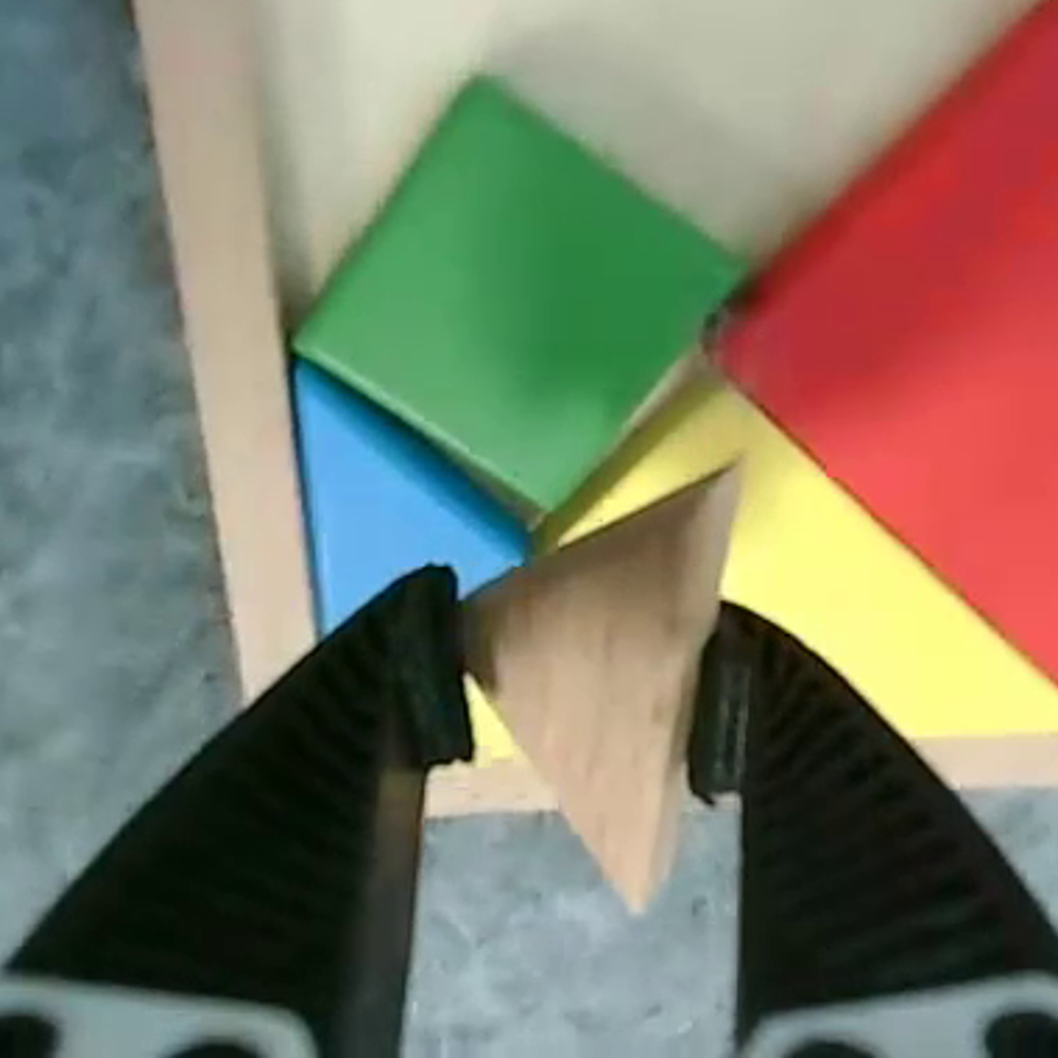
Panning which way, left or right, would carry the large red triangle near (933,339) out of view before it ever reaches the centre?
left
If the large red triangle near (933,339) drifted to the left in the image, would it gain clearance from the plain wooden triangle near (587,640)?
no
